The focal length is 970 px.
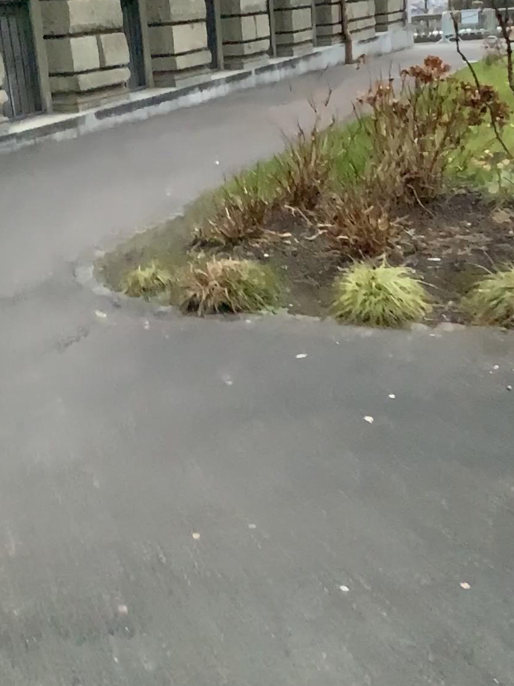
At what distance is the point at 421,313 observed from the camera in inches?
183

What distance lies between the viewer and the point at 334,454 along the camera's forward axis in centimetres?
341

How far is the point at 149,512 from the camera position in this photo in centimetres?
310

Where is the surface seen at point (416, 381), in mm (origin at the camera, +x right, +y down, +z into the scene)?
(651, 153, 3976)

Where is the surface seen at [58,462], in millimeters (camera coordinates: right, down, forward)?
(-704, 421, 3464)

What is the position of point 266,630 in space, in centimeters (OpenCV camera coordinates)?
(2, 72, 252)

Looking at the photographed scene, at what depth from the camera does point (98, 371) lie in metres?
4.27

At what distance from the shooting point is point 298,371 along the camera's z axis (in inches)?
163

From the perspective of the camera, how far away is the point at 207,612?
261cm

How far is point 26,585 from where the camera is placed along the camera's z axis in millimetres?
2771

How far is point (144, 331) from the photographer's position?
15.6 feet

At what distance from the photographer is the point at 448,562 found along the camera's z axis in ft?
9.03
